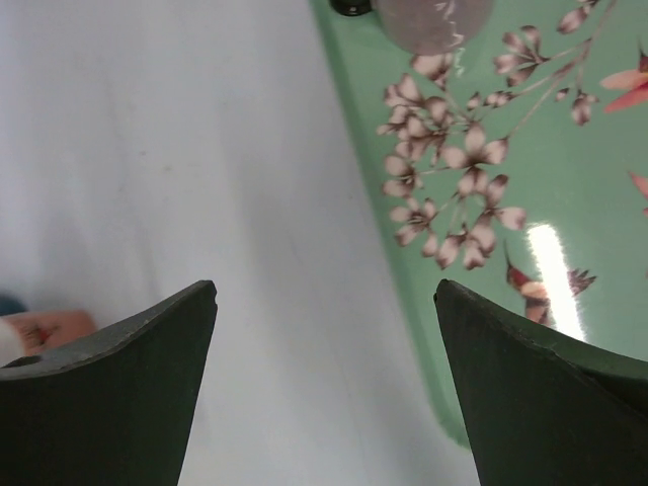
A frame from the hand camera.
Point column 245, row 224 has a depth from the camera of 366 millimeters.
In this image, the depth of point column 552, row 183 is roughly 289 millimeters.
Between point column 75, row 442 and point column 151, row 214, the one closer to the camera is point column 75, row 442.
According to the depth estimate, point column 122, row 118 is 403 millimeters from the camera.
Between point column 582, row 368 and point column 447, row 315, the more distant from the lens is point column 447, row 315.
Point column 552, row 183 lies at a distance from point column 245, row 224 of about 255 millimeters.
